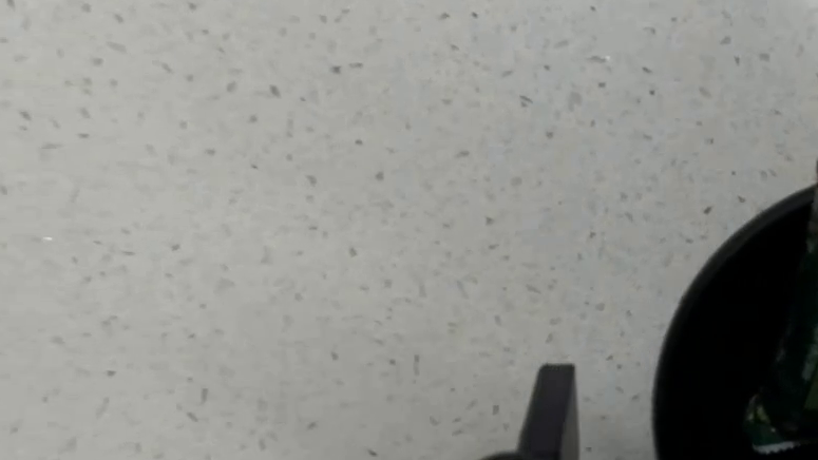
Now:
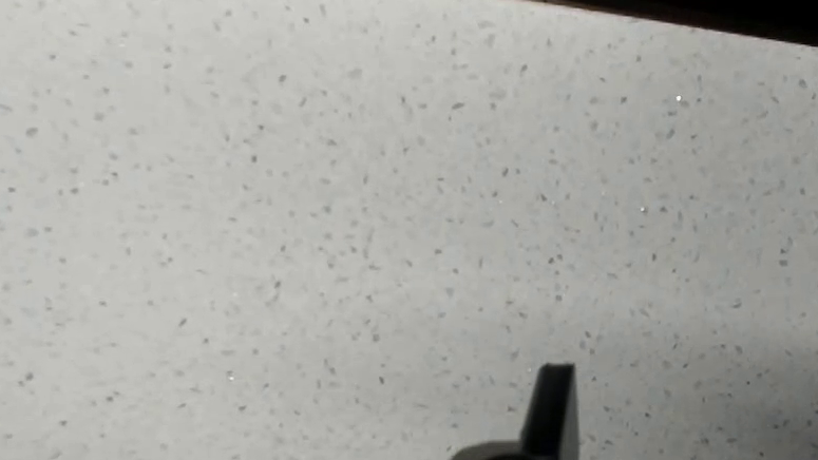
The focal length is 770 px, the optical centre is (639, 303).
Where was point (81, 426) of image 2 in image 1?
out of view
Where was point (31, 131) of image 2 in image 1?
out of view
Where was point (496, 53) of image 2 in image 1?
out of view
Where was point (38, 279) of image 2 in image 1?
out of view
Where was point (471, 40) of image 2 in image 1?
out of view
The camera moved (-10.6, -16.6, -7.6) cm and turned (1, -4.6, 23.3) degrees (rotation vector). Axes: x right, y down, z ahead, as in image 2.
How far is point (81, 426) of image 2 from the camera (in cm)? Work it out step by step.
Same point in image 1: out of view, so can't triangulate
Estimated depth: about 30.1 cm
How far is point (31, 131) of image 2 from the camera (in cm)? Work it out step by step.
Same point in image 1: out of view, so can't triangulate
Estimated depth: about 28.2 cm
